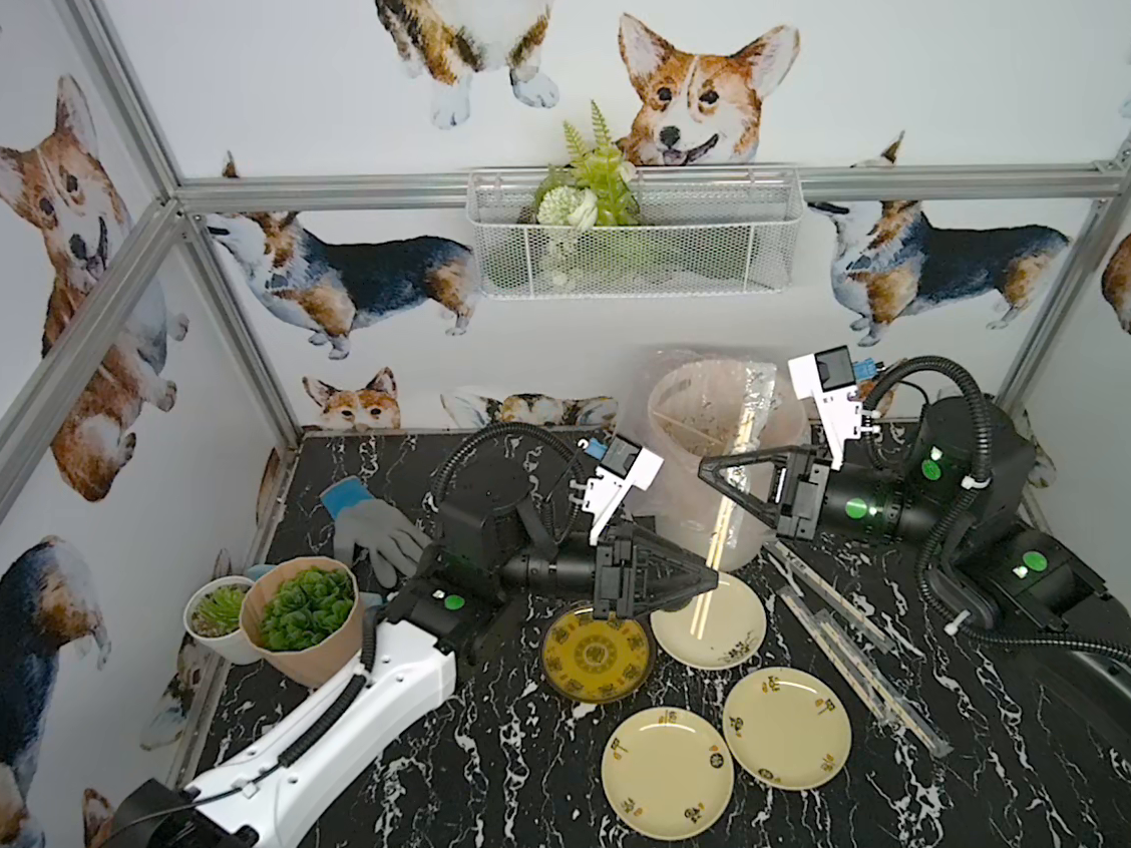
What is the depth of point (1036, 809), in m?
0.854
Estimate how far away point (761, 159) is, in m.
0.955
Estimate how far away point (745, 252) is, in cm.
89.0
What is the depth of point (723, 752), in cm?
88.0
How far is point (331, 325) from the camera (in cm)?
113.2
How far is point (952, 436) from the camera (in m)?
0.493
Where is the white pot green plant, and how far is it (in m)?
(213, 606), 0.901 m
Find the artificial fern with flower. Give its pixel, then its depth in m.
(590, 218), 0.831 m
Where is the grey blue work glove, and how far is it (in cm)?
(392, 544), 106.4 cm
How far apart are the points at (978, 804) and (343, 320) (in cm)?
106.0
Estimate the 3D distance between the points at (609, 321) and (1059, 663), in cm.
81.6
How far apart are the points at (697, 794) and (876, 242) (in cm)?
77.1
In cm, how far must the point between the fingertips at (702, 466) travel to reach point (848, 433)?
11.8
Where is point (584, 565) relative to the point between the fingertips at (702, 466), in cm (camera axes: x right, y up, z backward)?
-9.7, -8.1, 0.4
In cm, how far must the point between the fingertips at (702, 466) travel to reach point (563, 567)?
14.1
